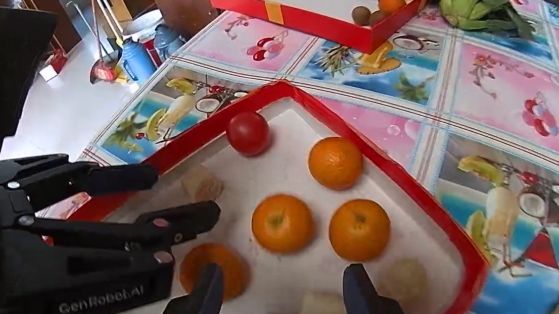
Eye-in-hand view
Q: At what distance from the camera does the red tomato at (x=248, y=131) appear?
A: roughly 0.216 meters
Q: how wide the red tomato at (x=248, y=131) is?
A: roughly 0.031 meters
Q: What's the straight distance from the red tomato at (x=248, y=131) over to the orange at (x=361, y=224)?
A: roughly 0.106 meters
